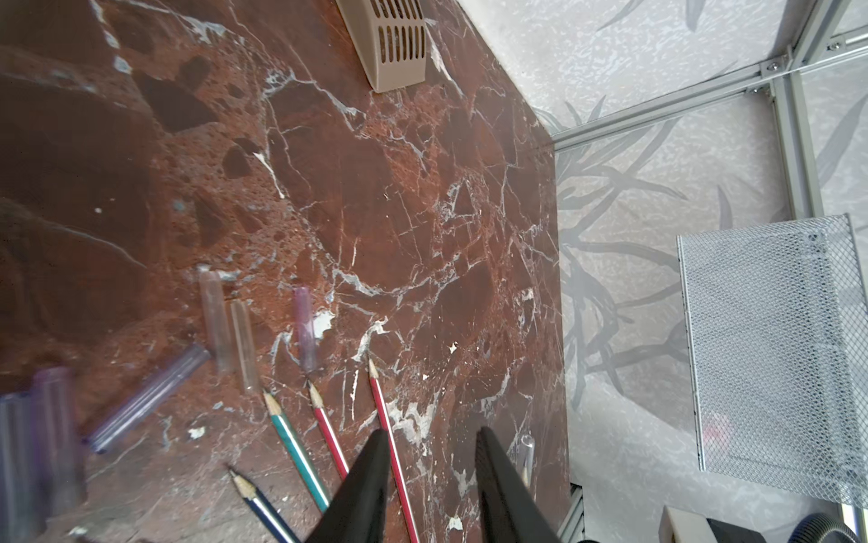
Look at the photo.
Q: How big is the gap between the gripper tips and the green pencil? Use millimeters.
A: The gap is 120 millimeters.
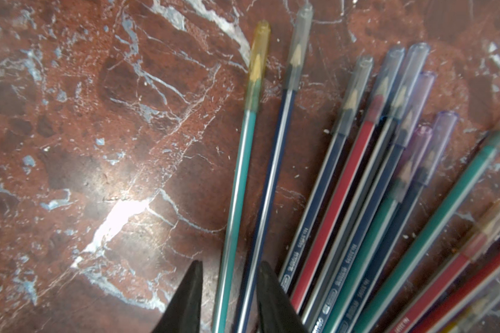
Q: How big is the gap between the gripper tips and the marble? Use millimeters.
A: The gap is 120 millimeters.
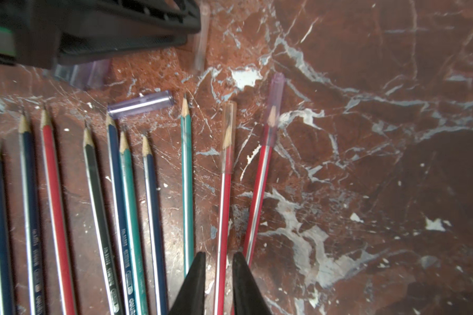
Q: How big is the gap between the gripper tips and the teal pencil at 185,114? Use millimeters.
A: The gap is 89 millimeters.
